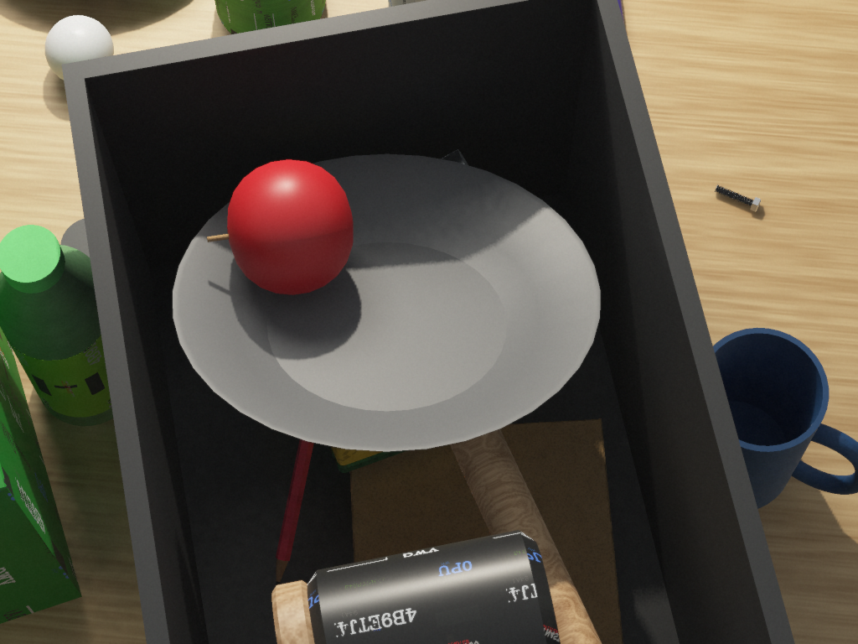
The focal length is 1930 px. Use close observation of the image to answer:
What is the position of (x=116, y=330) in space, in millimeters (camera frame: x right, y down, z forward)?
(-137, 4, 841)

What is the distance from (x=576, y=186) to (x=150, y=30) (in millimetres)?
282

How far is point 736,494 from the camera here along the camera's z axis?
812 mm

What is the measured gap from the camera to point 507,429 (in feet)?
3.24

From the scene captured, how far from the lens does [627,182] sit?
914 mm

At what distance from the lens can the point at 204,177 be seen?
1002mm

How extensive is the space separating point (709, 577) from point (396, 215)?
233mm

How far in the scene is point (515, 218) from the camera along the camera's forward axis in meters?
0.94

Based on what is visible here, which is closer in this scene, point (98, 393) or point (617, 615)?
point (617, 615)

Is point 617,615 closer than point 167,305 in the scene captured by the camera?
Yes

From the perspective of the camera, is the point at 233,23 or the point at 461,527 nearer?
the point at 461,527

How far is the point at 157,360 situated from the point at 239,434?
0.07 metres

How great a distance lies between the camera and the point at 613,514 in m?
1.03

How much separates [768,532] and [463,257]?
0.24 m

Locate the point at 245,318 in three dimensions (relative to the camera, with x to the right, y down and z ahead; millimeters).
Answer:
(-86, -2, 906)

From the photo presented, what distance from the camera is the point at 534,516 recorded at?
879 millimetres

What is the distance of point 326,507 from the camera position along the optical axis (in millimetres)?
1036
